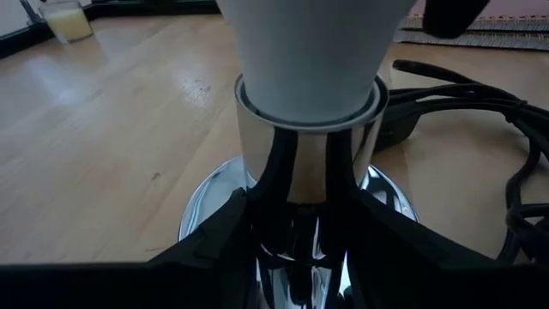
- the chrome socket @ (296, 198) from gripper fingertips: 29 millimeters
